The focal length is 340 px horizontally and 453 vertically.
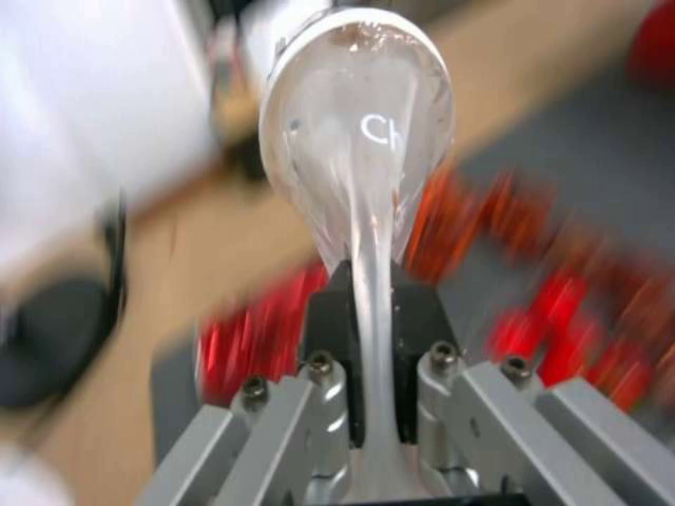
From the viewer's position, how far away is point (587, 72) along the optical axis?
0.373 metres

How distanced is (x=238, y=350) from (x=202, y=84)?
0.279 metres

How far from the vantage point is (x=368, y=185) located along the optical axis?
0.465ft

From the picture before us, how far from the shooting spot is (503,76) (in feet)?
1.326

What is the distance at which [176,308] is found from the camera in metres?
0.351

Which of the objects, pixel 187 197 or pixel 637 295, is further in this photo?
pixel 187 197

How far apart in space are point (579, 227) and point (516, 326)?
0.097 m

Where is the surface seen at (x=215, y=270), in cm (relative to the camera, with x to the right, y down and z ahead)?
(-12.6, 1.2, 36.3)

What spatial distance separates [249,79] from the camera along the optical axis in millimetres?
404

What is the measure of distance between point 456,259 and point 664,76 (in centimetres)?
27.2

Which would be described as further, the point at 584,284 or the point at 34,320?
the point at 34,320

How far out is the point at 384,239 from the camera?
0.136m

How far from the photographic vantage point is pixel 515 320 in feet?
0.815

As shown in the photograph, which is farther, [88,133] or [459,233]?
[88,133]

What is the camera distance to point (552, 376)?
0.224 m

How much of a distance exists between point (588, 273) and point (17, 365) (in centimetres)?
51.2

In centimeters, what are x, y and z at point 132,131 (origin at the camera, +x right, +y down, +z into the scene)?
(-24.7, -11.3, 41.6)
